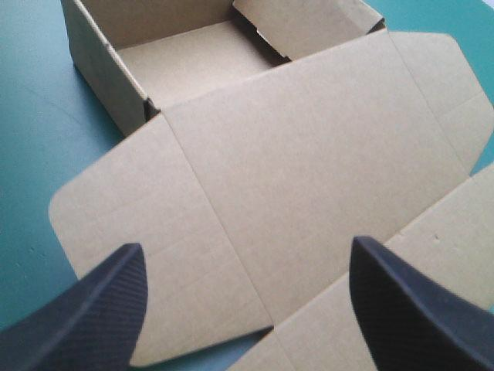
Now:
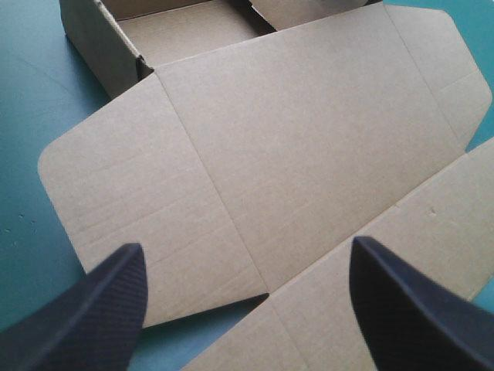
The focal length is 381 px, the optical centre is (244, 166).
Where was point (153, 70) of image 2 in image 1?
[160, 111]
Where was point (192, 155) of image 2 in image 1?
[198, 193]
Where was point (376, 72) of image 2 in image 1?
[379, 99]
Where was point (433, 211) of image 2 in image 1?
[437, 239]
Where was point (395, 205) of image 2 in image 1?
[399, 234]
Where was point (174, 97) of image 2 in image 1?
[180, 136]
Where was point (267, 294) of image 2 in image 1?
[272, 326]
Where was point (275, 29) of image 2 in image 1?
[280, 55]
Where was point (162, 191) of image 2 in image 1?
[169, 230]
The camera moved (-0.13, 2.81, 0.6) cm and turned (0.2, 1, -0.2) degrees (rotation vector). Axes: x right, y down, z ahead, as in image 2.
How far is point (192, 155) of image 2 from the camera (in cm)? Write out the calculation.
In image 1: (198, 193)
Lens distortion: small
Corrected for the turn = (198, 193) rotated by (-0.2, -1, 0.2) degrees = (191, 194)
Shift in y = 194 - 155 = 39 px
Pixels from centre = 194 - 166 = 28 px
Depth = (focal length * move down - pixels from centre * move ahead) / shift = (381 * 2.81 - 28 * 0.6) / 39 = (1070.61 - 16.8) / 39 = 1053.81 / 39 = 27.0 cm
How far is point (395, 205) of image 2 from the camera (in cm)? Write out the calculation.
In image 1: (399, 234)
Lens distortion: small
Corrected for the turn = (399, 234) rotated by (-0.2, -1, 0.2) degrees = (391, 235)
Shift in y = 235 - 205 = 30 px
Pixels from centre = 235 - 166 = 69 px
Depth = (focal length * move down - pixels from centre * move ahead) / shift = (381 * 2.81 - 69 * 0.6) / 30 = (1070.61 - 41.4) / 30 = 1029.21 / 30 = 34.3 cm
